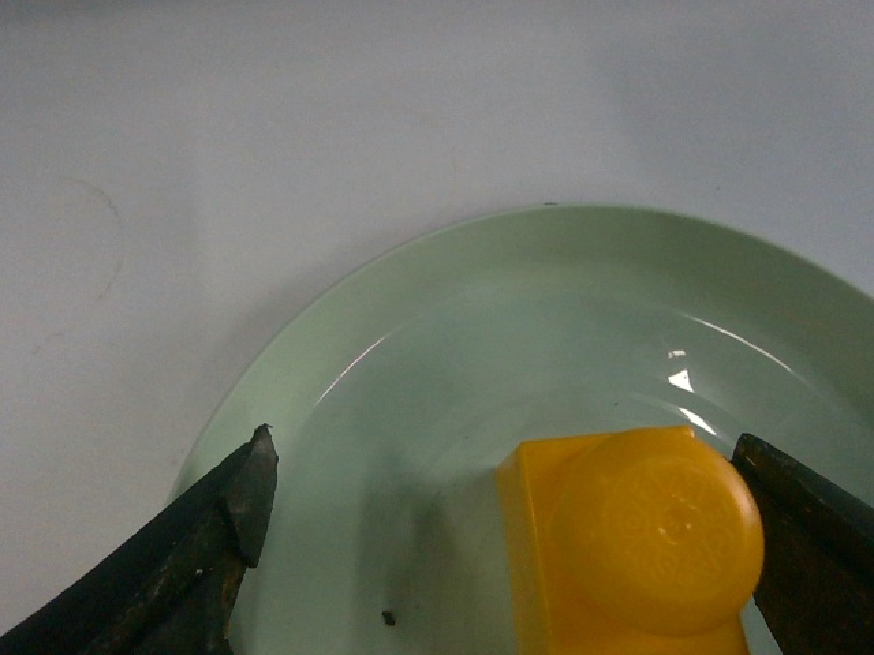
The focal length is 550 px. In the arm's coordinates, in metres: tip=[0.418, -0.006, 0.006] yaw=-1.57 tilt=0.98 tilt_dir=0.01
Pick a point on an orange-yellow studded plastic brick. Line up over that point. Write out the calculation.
Orange-yellow studded plastic brick: at (637, 545)
Where the gripper would land: (489, 492)
Error right in the image ~ 0.017 m
Error up in the image ~ -0.016 m
Image right, in the arm's axes = (cos(yaw), sin(yaw)) = (cos(-1.57), sin(-1.57)) = (0.001, -1.000)
Image up, in the arm's axes = (-sin(yaw), cos(yaw)) = (1.000, 0.001)
Move = error right * image right + error up * image up = 0.017 * (0.001, -1.000) + (-0.016) * (1.000, 0.001) = (-0.016, -0.017) m
Goal = tip + move = (0.418, -0.006) + (-0.016, -0.017) = (0.402, -0.023) m
Distance to move = sqrt((-0.016)**2 + (-0.017)**2) = 0.023 m
Lined up before moving (within 0.02 m)? 0.023 >= 0.02, so no
